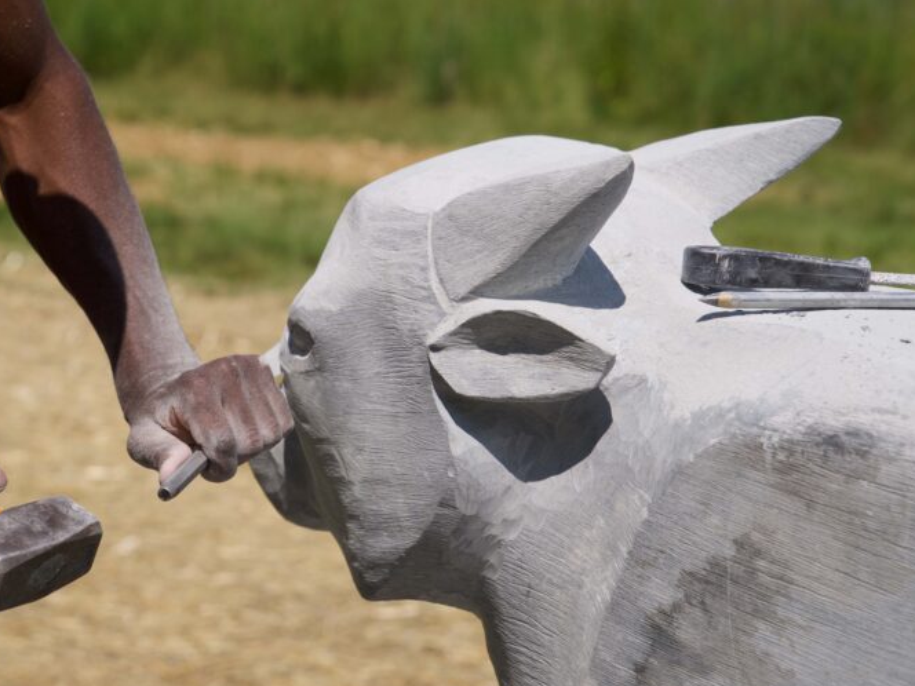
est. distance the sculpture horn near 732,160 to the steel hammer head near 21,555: 63 cm.
